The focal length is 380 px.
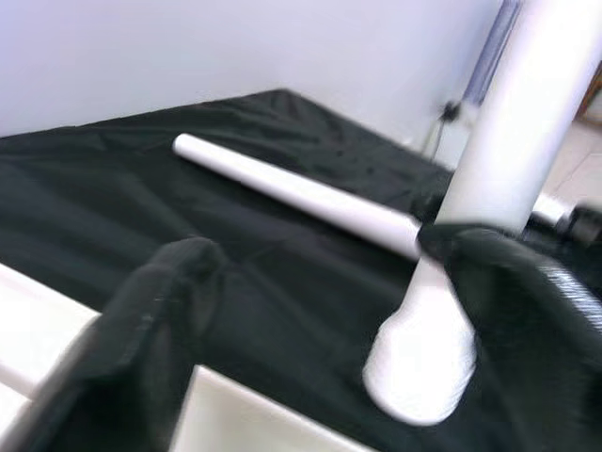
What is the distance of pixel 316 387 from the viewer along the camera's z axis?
238mm

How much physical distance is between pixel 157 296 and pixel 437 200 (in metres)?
0.159

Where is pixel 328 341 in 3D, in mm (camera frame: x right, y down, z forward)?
(17, 82, 268)

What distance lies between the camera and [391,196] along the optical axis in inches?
17.73

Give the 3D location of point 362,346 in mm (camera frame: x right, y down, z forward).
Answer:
(41, 85, 269)

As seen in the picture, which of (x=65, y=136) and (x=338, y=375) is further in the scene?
(x=65, y=136)

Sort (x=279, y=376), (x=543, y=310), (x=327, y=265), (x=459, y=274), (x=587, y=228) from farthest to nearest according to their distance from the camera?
(x=327, y=265)
(x=279, y=376)
(x=587, y=228)
(x=459, y=274)
(x=543, y=310)

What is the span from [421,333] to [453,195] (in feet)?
0.250

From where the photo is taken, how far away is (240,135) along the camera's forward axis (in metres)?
0.512

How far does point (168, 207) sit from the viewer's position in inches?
14.31

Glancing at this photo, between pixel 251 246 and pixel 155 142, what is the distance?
0.207 meters

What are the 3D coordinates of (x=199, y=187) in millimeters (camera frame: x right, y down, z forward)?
(-108, -38, 399)

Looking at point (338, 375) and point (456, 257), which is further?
point (338, 375)

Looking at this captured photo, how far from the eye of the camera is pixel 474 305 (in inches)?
3.36

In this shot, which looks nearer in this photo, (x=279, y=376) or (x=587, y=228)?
(x=587, y=228)

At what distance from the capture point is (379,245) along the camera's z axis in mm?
359

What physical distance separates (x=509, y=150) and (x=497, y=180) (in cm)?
1.3

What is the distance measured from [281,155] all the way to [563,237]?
0.354m

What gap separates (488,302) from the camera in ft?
0.263

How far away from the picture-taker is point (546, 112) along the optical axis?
15.4 cm

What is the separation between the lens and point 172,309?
0.067 metres

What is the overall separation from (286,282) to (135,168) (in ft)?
0.715

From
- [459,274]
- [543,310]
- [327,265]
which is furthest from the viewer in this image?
[327,265]
